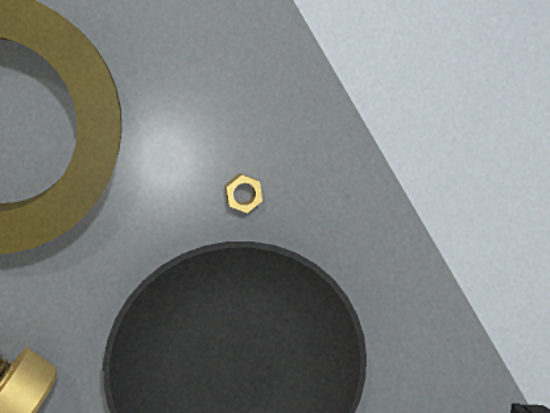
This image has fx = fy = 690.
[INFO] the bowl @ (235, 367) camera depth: 13.7 in
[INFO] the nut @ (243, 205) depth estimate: 13.0 in
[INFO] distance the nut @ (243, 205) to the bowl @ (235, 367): 3.3 in
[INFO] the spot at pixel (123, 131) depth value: 12.6 in
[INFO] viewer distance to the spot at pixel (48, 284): 12.9 in
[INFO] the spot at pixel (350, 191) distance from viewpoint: 13.7 in
